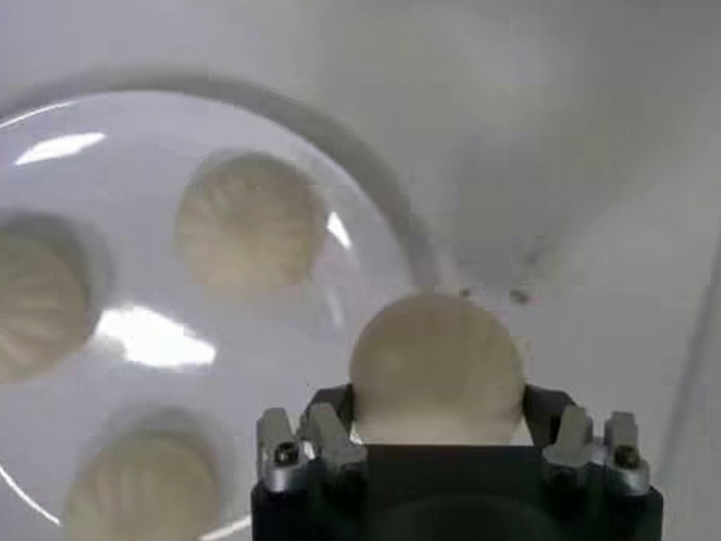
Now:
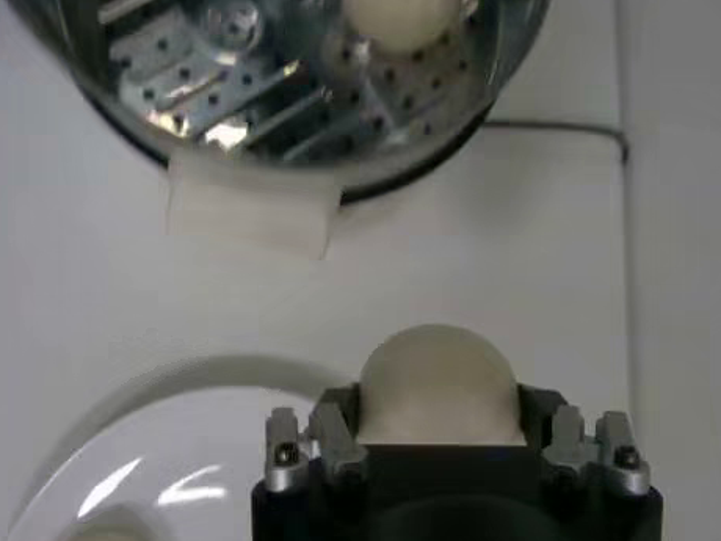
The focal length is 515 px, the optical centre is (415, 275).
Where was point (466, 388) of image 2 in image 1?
moved
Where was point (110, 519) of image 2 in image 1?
[36, 219]
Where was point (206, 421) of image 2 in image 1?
[183, 149]
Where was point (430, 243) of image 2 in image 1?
[508, 58]
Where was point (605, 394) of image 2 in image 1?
[632, 304]
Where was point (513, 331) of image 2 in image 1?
[562, 196]
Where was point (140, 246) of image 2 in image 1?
out of view
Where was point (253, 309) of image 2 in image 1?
[279, 47]
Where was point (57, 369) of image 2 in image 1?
[18, 18]
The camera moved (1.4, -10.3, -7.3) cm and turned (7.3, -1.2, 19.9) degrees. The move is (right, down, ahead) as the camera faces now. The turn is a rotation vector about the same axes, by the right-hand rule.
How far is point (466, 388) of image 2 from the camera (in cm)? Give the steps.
Same point in image 1: it moved, so can't triangulate
Estimated depth ≈ 20.8 cm
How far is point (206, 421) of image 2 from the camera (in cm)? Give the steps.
Same point in image 1: (183, 149)
Lens distortion: small
Without the rotation = (183, 149) rotated by (-7.3, 1.2, -19.9) degrees = (181, 298)
Shift in y = 298 − 421 = -123 px
Pixels from centre = 298 − 275 = 23 px
Depth = (focal length × move down − pixels from centre × move ahead) / shift = (515 × (-10.3) − 23 × (-7.3)) / (-123) = (-5304.5 − (-167.9)) / (-123) = -5136.6 / (-123) = 41.8 cm
